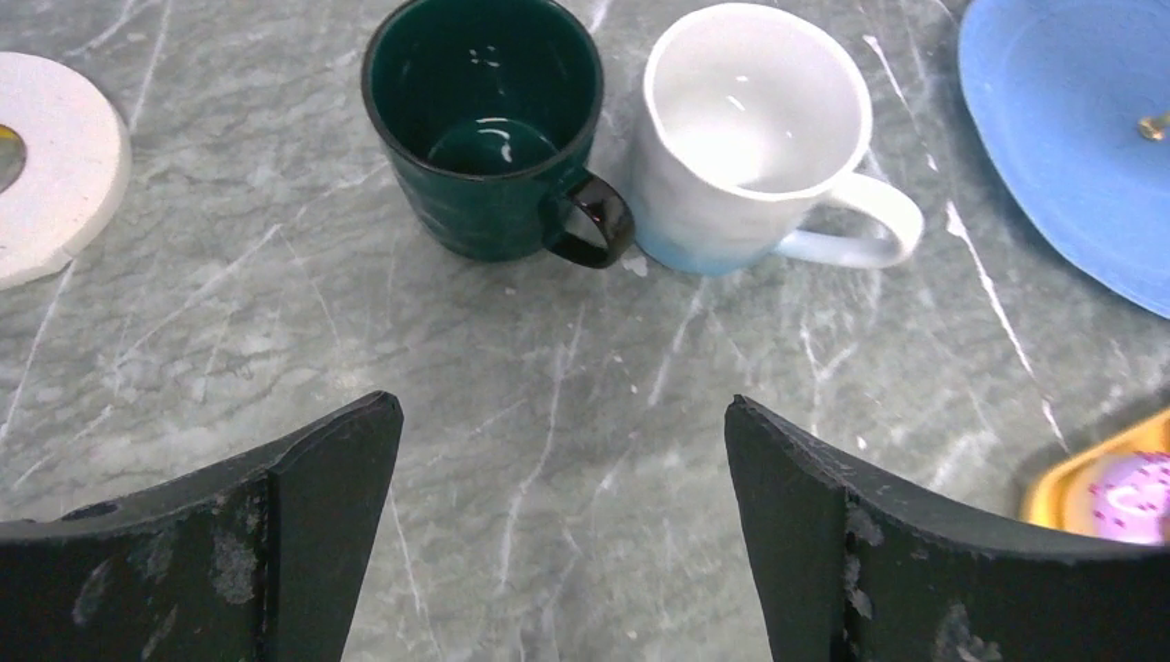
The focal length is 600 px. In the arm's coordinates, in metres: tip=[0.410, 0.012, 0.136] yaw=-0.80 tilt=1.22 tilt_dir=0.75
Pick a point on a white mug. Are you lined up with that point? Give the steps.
White mug: at (758, 113)
Spot straight below the gripper: (550, 462)
Error right in the image ≈ 0.090 m
Error up in the image ≈ 0.155 m
Image right, in the arm's axes = (cos(yaw), sin(yaw)) = (cos(-0.80), sin(-0.80)) = (0.697, -0.717)
Image up, in the arm's axes = (-sin(yaw), cos(yaw)) = (0.717, 0.697)
Move = error right · image right + error up · image up = 0.090 · (0.697, -0.717) + 0.155 · (0.717, 0.697) = (0.174, 0.044) m
Target = tip + move = (0.410, 0.012) + (0.174, 0.044) = (0.584, 0.056) m
Length of the move = √(0.174² + 0.044²) = 0.179 m
Lined up (within 0.02 m)? 0.179 ≥ 0.02, so no
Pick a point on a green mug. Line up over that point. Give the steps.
Green mug: at (480, 68)
Spot straight below the gripper: (550, 462)
Error right in the image ≈ -0.036 m
Error up in the image ≈ 0.164 m
Image right, in the arm's axes = (cos(yaw), sin(yaw)) = (cos(-0.80), sin(-0.80)) = (0.697, -0.717)
Image up, in the arm's axes = (-sin(yaw), cos(yaw)) = (0.717, 0.697)
Move = error right · image right + error up · image up = -0.036 · (0.697, -0.717) + 0.164 · (0.717, 0.697) = (0.092, 0.140) m
Target = tip + move = (0.410, 0.012) + (0.092, 0.140) = (0.502, 0.152) m
Length of the move = √(0.092² + 0.140²) = 0.168 m
Lined up already (within 0.02 m)? 0.168 ≥ 0.02, so no
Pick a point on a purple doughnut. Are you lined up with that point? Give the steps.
Purple doughnut: at (1132, 488)
Spot straight below the gripper: (550, 462)
Error right in the image ≈ 0.248 m
Error up in the image ≈ -0.010 m
Image right, in the arm's axes = (cos(yaw), sin(yaw)) = (cos(-0.80), sin(-0.80)) = (0.697, -0.717)
Image up, in the arm's axes = (-sin(yaw), cos(yaw)) = (0.717, 0.697)
Move = error right · image right + error up · image up = 0.248 · (0.697, -0.717) + (-0.010) · (0.717, 0.697) = (0.166, -0.185) m
Target = tip + move = (0.410, 0.012) + (0.166, -0.185) = (0.576, -0.173) m
Length of the move = √(0.166² + (-0.185)²) = 0.249 m
Lined up (within 0.02 m)? 0.249 ≥ 0.02, so no
